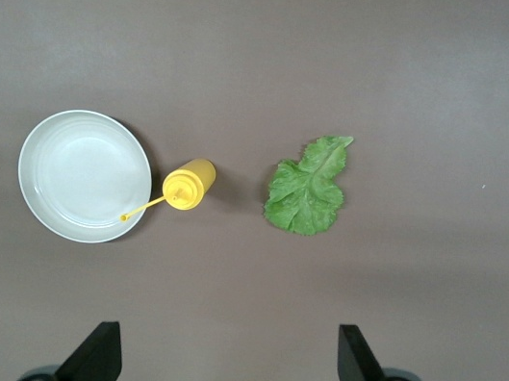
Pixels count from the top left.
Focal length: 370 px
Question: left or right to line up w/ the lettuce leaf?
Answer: Right.

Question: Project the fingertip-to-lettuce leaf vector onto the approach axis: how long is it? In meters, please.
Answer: 0.402 m.

